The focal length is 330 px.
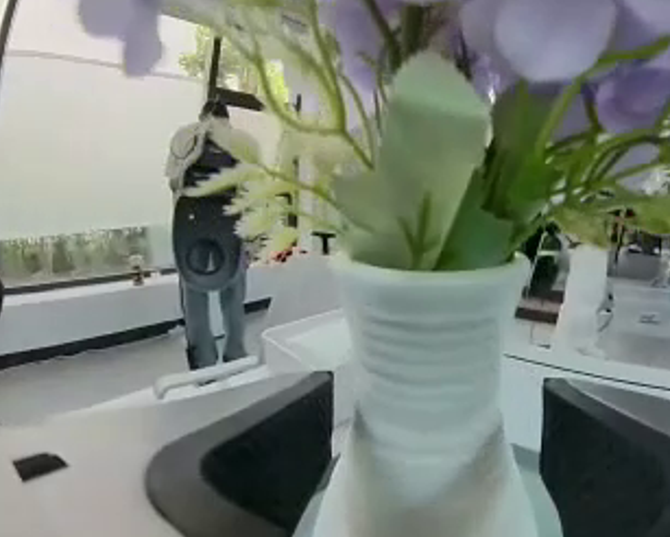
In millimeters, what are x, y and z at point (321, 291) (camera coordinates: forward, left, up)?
(854, 34, -58)

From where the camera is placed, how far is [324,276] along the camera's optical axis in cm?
85.7

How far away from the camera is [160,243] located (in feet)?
9.324

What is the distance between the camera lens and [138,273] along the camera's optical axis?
2443mm

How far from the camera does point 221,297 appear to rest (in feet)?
6.052

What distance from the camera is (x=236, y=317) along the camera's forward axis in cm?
188.0

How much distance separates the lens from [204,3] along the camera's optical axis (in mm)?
2236

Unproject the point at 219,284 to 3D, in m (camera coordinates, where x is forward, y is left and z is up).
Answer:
(1.610, 0.544, -0.081)

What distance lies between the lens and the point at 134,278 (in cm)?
244.6

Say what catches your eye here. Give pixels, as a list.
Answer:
- white ribbed vase (415,516)

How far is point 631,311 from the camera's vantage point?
1.817m
